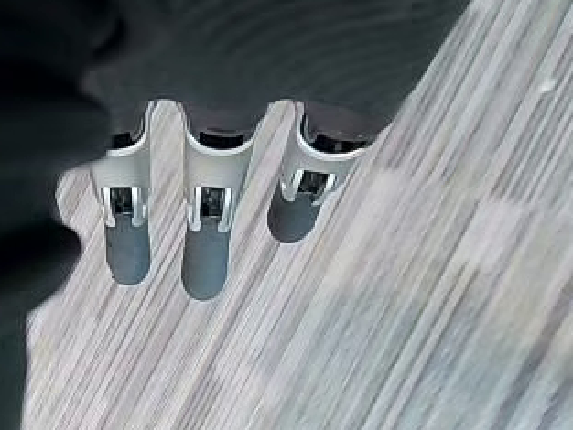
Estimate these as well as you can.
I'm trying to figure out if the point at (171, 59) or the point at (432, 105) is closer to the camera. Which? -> The point at (171, 59)
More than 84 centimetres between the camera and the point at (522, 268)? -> No
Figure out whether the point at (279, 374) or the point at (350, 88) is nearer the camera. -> The point at (350, 88)
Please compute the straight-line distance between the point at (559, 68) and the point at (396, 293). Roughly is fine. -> 25 centimetres
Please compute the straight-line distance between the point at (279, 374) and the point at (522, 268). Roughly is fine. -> 24 centimetres
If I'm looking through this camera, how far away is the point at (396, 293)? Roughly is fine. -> 56 centimetres
